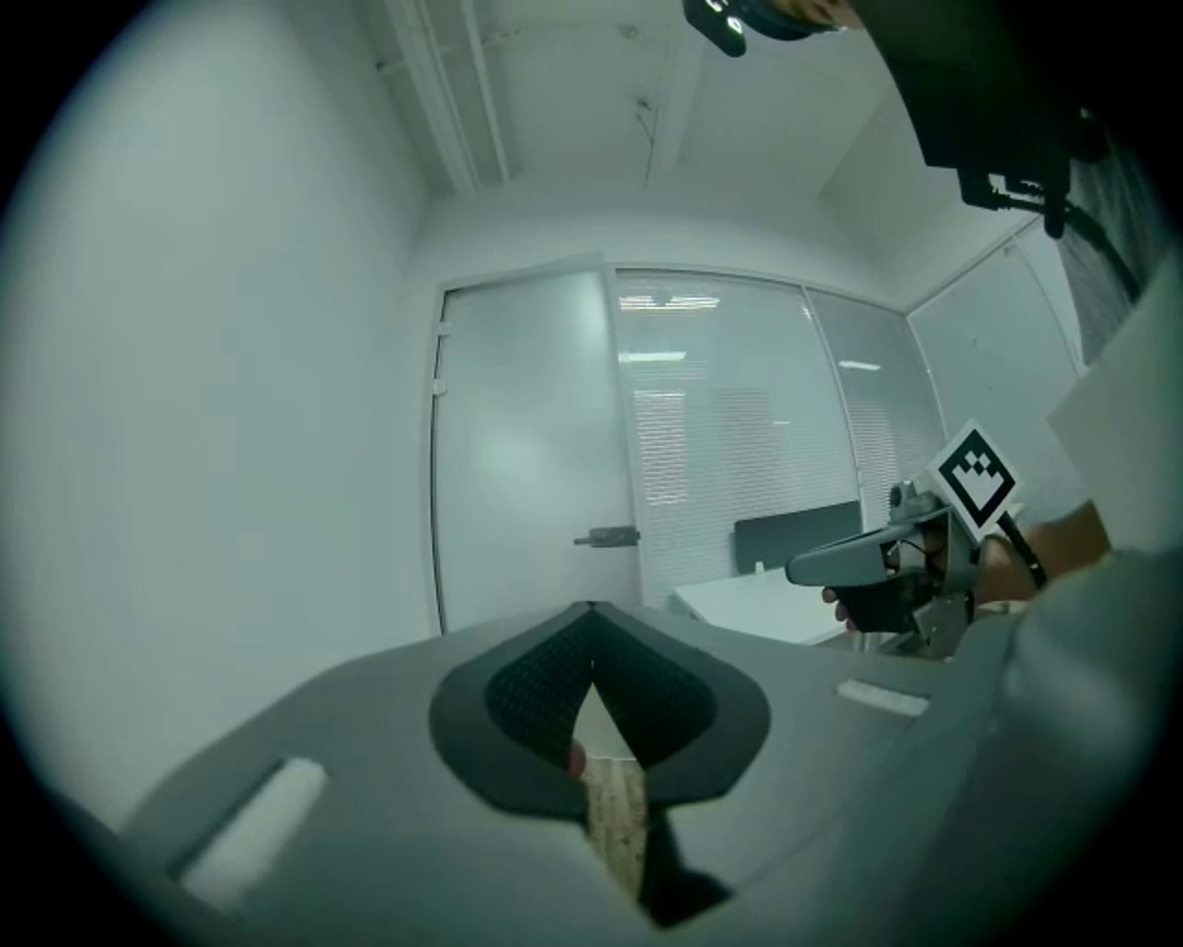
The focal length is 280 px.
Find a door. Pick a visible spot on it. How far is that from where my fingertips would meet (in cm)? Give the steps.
Where the fingertips would meet: pixel (608, 597), depth ≈ 11.0 cm
Door: pixel (527, 465), depth ≈ 115.1 cm
Forward = object depth − fingertip depth = 115.1 − 11.0 = 104.1 cm
Right of the fingertips ≈ -26.9 cm
Down from the fingertips ≈ -7.5 cm
Straight-line distance = √(forward² + right² + down²) = √(104.1² + (-26.9)² + (-7.5)²) = 107.8 cm
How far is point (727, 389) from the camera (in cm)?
118.4
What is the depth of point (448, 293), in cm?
127.1
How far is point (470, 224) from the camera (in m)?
1.320
